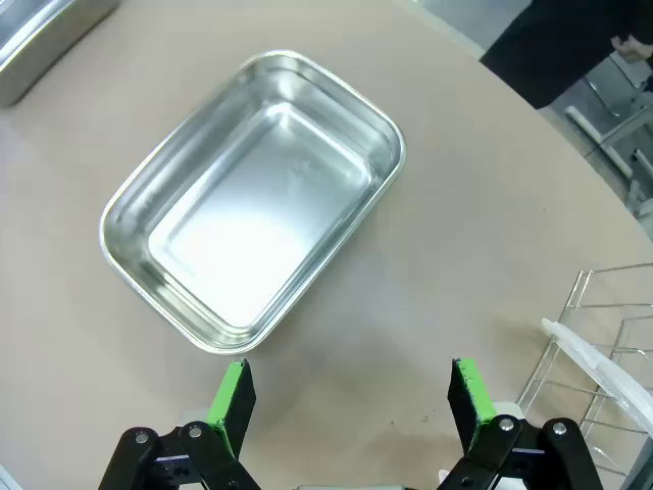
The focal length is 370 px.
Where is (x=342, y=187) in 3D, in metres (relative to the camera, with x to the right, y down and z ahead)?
(0.012, -0.049, 0.272)

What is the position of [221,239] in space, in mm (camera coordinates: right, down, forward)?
(-75, -10, 257)

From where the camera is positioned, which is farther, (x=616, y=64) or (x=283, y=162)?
(x=616, y=64)

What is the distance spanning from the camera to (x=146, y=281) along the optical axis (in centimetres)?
22.4

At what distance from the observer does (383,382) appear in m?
0.25

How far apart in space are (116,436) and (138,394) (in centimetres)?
4.2

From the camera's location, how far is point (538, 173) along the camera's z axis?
29.9 cm

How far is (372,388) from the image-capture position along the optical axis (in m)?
0.25

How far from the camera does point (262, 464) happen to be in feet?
0.77

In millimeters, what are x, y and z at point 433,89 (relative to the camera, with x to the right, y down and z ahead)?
(96, -148, 301)

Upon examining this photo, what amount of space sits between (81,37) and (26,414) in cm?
36.5

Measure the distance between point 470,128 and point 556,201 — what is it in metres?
0.11

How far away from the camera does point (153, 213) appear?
239 mm

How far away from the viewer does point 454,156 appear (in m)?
0.29

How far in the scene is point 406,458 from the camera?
24.5 centimetres

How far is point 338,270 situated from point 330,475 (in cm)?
15.3

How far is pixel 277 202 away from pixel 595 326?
0.31 m

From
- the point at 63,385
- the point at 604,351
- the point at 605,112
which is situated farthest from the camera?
the point at 605,112

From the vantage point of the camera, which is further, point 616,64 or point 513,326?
point 616,64

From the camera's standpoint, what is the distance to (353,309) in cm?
26.0

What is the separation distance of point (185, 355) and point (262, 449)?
3.44 inches

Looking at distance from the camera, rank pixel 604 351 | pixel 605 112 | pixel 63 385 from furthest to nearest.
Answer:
pixel 605 112
pixel 604 351
pixel 63 385

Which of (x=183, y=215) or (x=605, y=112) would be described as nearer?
(x=183, y=215)
